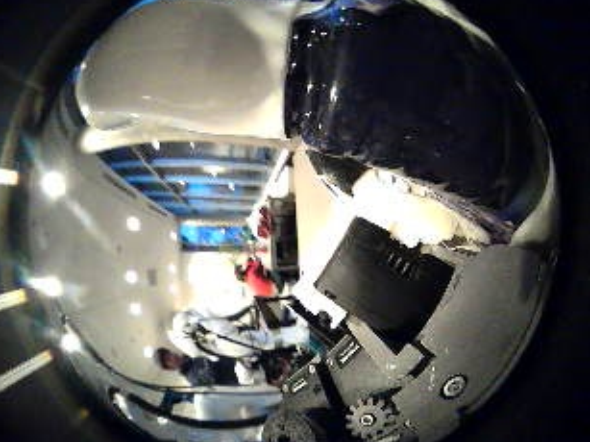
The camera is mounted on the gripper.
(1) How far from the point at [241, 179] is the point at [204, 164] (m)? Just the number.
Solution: 1.12
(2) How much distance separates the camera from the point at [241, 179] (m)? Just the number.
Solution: 3.85
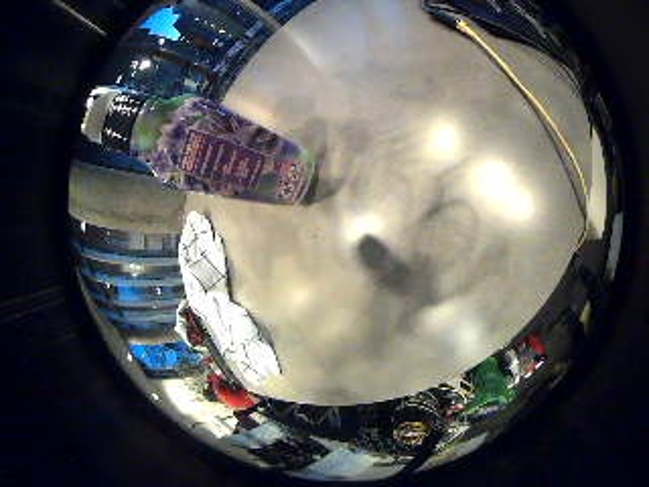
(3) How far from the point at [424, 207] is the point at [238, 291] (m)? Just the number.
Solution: 0.34
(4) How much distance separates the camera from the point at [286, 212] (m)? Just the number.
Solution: 0.18
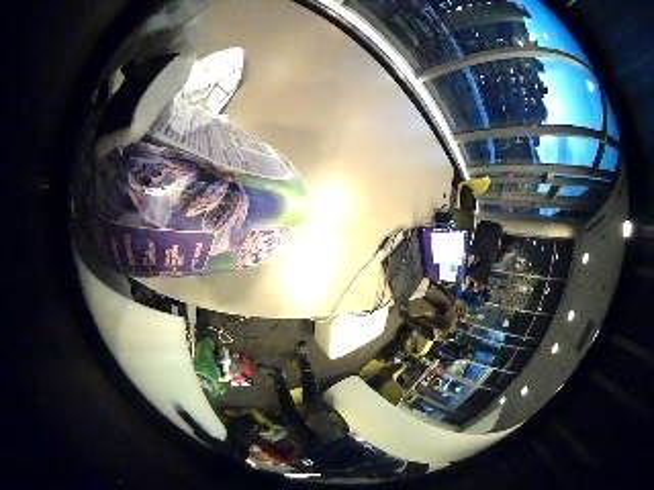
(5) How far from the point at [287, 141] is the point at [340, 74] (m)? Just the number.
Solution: 0.29
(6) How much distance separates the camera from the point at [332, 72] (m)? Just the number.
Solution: 0.37
